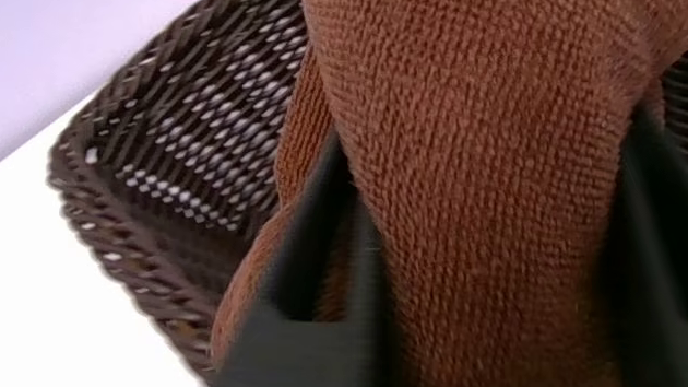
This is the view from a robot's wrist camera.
In this picture, how far from the camera is the towel seen at (506, 61)? Use a full sentence.
Answer: The towel seen at (506, 61) lies at roughly 3.3 in from the camera.
is the spot at pixel (76, 258) more distant from the lens than the spot at pixel (107, 156)
Write 1 for yes and 0 for no.
Answer: 1
Which sits further from the lens, the spot at pixel (108, 110) or the spot at pixel (74, 204)? Use a full sentence.
Answer: Depth comparison of the spot at pixel (74, 204) and the spot at pixel (108, 110): the farther is the spot at pixel (108, 110).
The spot at pixel (168, 227) vs the spot at pixel (500, 23): is the first one nearer the camera? Write 1 for yes and 0 for no.
Answer: 0
For this image, determine the depth of the spot at pixel (177, 68). Use a full sentence.
Answer: Relative to the camera, the spot at pixel (177, 68) sits at a depth of 13.4 in.
